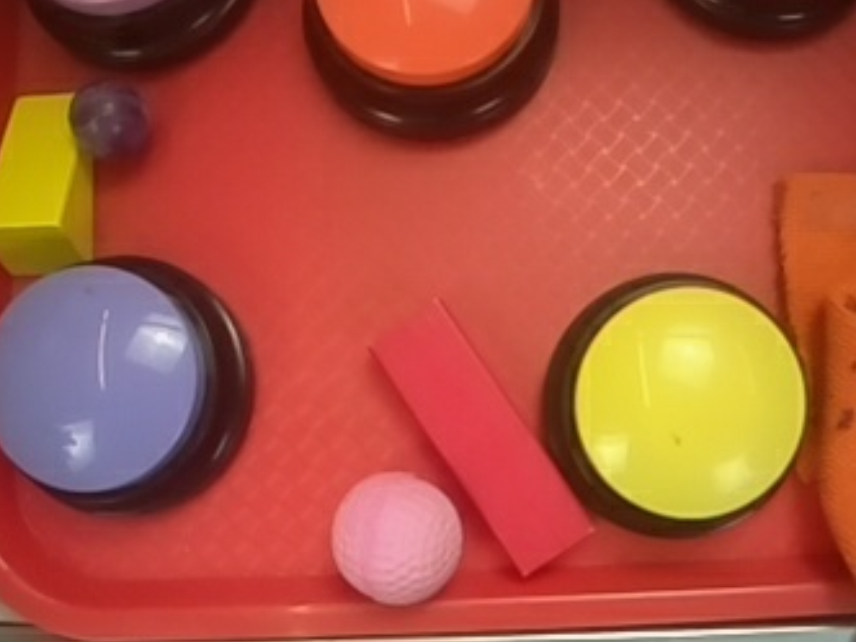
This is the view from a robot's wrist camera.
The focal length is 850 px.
Prompt: Let me know whether the small purple ball at (x=109, y=122) exceeds 11 mm in width. True or false?
Response: True

Prompt: What's your best estimate of how long the red block at (x=483, y=437) is? A rough figure will do.
Response: 91 mm

Prompt: The red block at (x=483, y=437) width? A rough figure will do.
Response: 28 mm

Prompt: What would you say the width of the pink dimpled ball at (x=393, y=535) is? A rough figure will do.
Response: 40 mm

Prompt: Please estimate how far the blue button at (x=94, y=377) lies from the pink dimpled ball at (x=393, y=535). A rough figure will do.
Response: 103 mm

